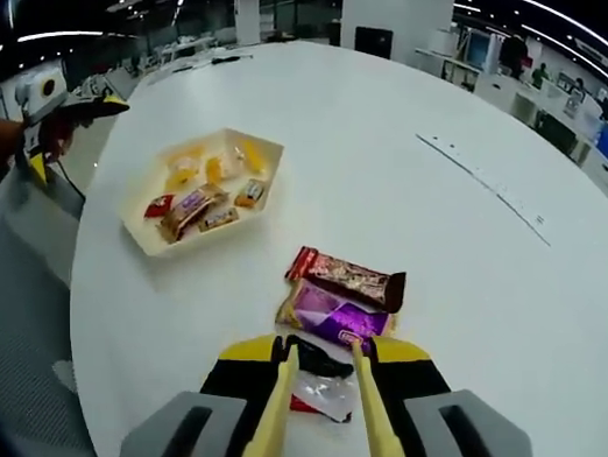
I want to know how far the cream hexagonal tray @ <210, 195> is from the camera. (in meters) 0.251
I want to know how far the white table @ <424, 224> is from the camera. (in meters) 0.246
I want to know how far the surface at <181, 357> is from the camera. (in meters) 0.160
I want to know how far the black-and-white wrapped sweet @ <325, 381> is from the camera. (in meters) 0.141
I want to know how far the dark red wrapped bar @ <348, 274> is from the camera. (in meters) 0.196
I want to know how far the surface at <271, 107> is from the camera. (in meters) 0.465
